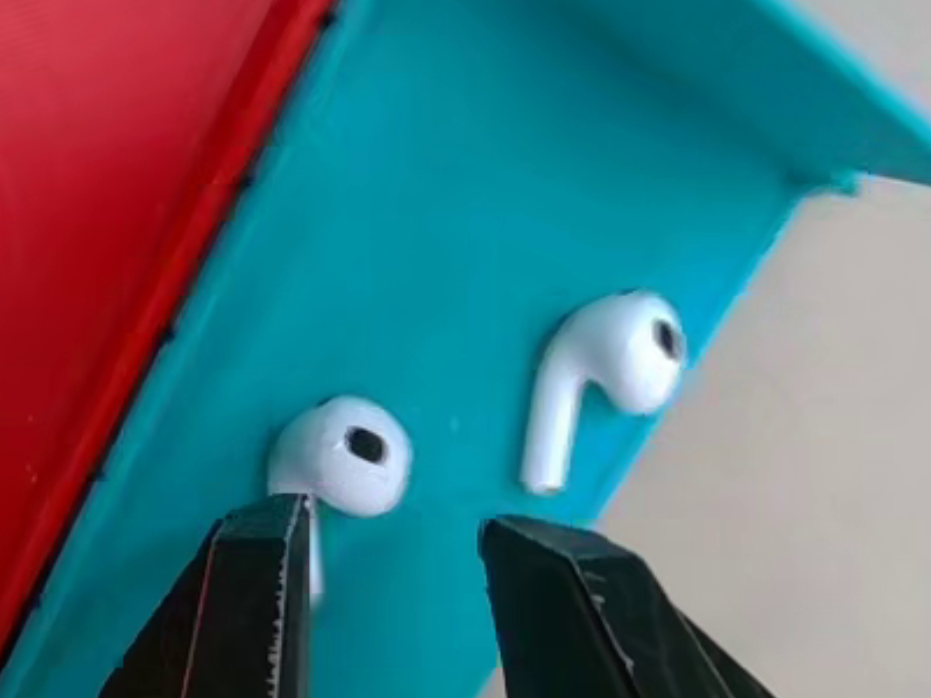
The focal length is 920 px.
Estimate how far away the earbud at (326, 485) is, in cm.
11.6
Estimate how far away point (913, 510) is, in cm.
15.1
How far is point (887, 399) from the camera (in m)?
0.141
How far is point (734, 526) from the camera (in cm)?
14.2
